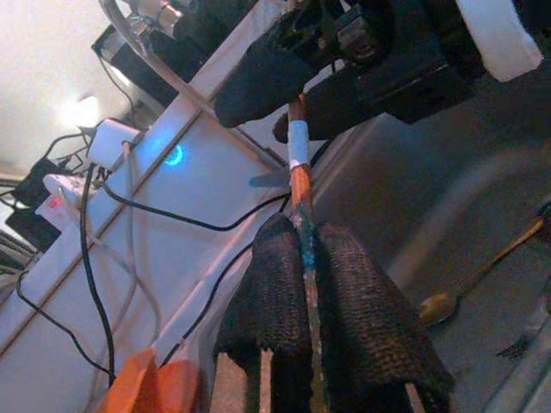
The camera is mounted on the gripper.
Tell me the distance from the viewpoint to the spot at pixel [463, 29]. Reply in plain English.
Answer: About 0.100 m from the camera.
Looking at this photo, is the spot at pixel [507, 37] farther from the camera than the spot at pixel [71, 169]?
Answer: Nope
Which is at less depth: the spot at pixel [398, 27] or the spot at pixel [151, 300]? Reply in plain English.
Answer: the spot at pixel [398, 27]
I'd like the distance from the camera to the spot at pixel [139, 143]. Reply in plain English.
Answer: Estimated at 0.508 m.
